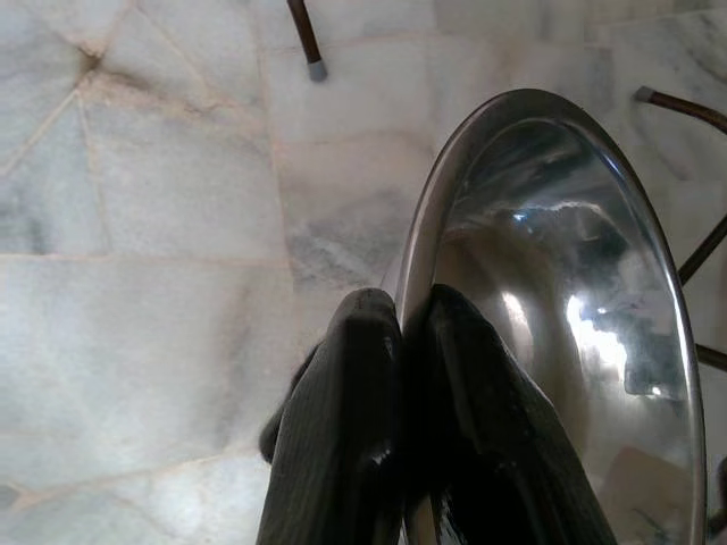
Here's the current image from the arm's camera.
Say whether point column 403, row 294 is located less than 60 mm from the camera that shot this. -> no
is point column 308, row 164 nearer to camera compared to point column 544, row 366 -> no
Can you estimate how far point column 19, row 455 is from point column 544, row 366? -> The estimated distance from point column 19, row 455 to point column 544, row 366 is 658 mm.
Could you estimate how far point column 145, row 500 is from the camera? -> Along the camera's viewing axis, point column 145, row 500 is 594 mm out.
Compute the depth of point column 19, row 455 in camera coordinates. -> Point column 19, row 455 lies at roughly 565 mm from the camera.
